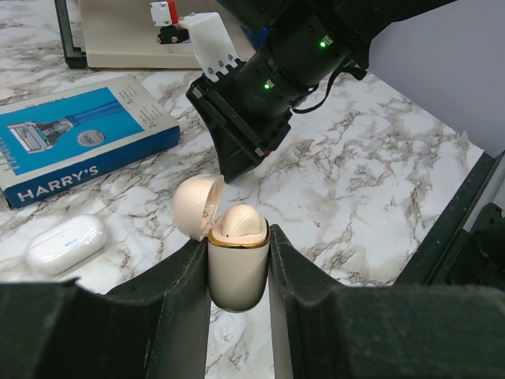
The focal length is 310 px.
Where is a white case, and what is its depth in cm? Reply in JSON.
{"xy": [63, 243], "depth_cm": 26.6}
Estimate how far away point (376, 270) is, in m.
0.359
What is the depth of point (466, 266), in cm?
38.7
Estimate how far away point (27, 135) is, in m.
0.316
